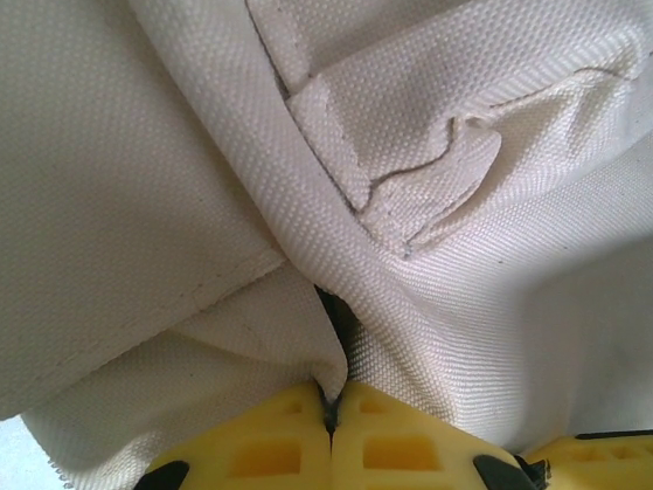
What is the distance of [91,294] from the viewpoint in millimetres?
84

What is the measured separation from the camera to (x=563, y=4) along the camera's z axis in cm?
9.0

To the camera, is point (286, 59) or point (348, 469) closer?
point (348, 469)

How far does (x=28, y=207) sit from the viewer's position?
0.262 feet

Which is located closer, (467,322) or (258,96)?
(258,96)

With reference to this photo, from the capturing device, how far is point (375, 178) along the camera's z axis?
9.2 centimetres

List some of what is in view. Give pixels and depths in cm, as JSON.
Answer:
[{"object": "beige fabric", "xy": [331, 368], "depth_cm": 9.1}]

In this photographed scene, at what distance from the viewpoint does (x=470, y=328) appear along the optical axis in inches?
4.52

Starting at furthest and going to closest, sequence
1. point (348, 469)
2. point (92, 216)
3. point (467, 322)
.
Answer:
point (467, 322)
point (92, 216)
point (348, 469)

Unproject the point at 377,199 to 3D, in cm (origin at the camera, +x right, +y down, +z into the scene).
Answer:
(1.0, -0.9, 9.1)

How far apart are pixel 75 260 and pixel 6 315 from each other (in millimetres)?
15

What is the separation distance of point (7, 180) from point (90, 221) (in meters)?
0.01

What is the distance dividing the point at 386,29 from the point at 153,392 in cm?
8.6

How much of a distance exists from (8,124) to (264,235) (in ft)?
0.16

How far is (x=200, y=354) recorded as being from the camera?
0.09 metres

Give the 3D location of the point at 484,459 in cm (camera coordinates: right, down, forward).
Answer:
(2.2, 3.0, 6.4)

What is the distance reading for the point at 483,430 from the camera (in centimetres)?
12.1

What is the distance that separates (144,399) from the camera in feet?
0.30
